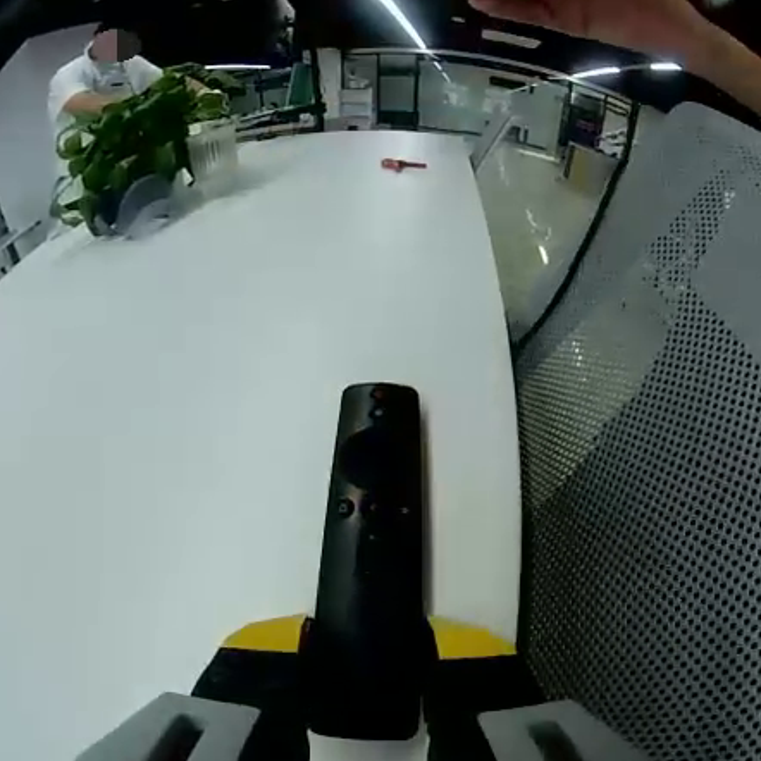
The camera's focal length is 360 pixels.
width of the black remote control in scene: 36 millimetres.
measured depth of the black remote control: 107 millimetres.
